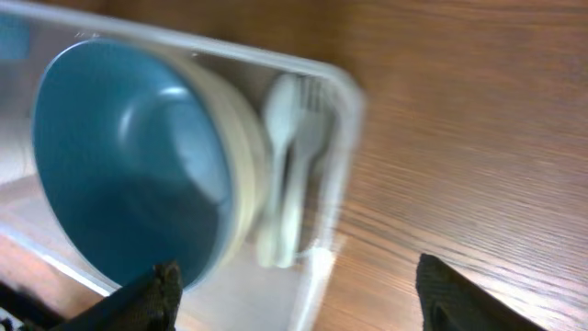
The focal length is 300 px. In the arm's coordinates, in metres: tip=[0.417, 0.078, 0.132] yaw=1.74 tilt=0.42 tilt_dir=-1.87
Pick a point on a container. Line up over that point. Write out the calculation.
Container: at (250, 298)
Spot straight below the gripper: (361, 169)
Error right in the picture ≈ -0.102 m
Error up in the picture ≈ -0.146 m
Picture right, in the arm's axes = (cos(yaw), sin(yaw)) = (cos(1.74), sin(1.74)) = (-0.168, 0.986)
Picture up, in the arm's axes = (-sin(yaw), cos(yaw)) = (-0.986, -0.168)
Move = error right · picture right + error up · picture up = -0.102 · (-0.168, 0.986) + (-0.146) · (-0.986, -0.168) = (0.161, -0.076) m
Goal = tip + move = (0.417, 0.078) + (0.161, -0.076) = (0.578, 0.002) m
Length of the move = √(0.161² + (-0.076)²) = 0.178 m
Lined up already (within 0.02 m)? 0.178 ≥ 0.02, so no
